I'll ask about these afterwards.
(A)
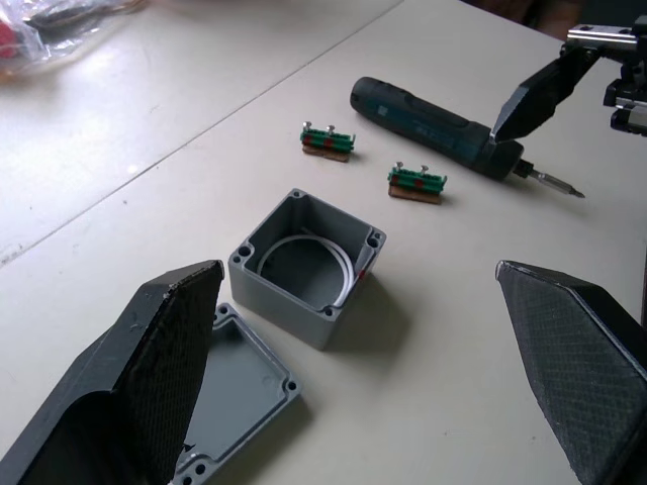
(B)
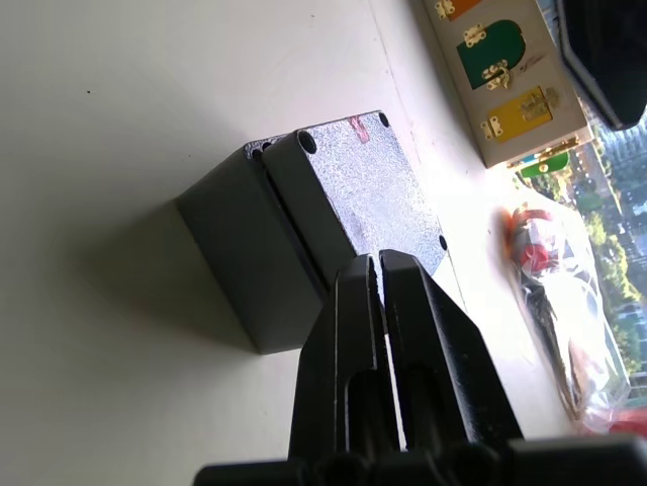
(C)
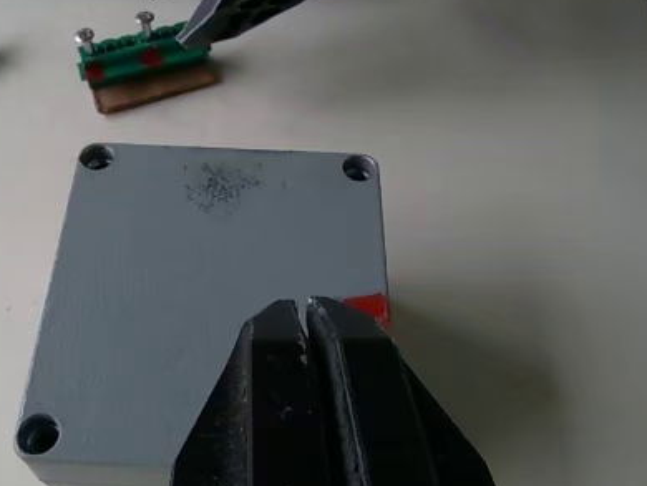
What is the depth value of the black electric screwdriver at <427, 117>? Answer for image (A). Approx. 37.5 cm
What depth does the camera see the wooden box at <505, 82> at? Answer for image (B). Approx. 45.4 cm
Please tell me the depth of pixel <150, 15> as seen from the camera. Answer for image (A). Approx. 48.1 cm
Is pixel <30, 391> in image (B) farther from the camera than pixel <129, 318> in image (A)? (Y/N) Y
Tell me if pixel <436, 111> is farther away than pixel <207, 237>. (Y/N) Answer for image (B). Y
